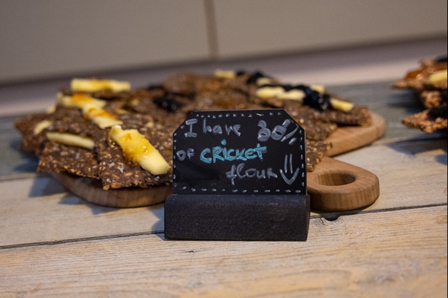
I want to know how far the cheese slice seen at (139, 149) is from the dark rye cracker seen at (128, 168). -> 1.5 cm
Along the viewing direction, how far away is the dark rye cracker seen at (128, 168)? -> 53.7 cm
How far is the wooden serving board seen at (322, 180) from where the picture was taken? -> 53.4 cm
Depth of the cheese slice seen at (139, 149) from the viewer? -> 54.2 cm
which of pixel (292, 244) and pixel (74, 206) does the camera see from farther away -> pixel (74, 206)
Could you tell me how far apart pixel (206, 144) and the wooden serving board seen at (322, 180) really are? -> 8.9 cm
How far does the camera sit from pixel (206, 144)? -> 49.0 cm
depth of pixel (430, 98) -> 61.2 cm
